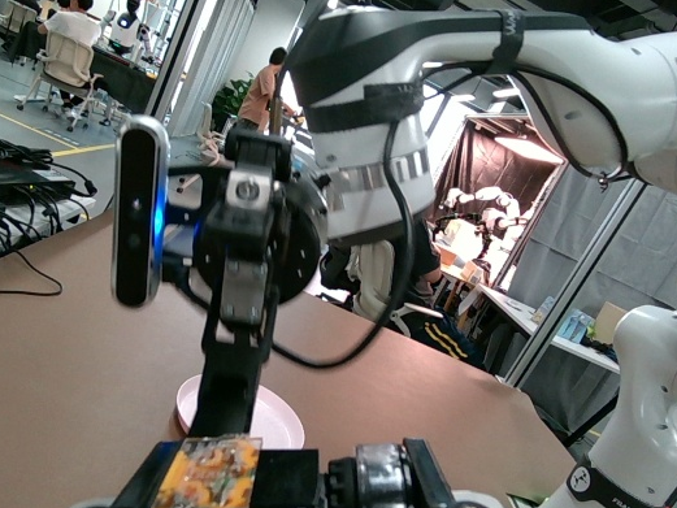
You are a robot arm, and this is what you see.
> Please determine whether the spot at pixel (114, 361) is closer to the camera than the spot at pixel (456, 465). (yes/no)
Yes.
> Where along the depth axis is the spot at pixel (607, 108), counting from the camera? Roughly is fine. Reply in plain English.
The depth is 41 cm.
> How long would a straight line from the spot at pixel (456, 465) to the spot at pixel (432, 352) be? Roughly is fine. Reply in plain English.
Somewhere around 57 cm.
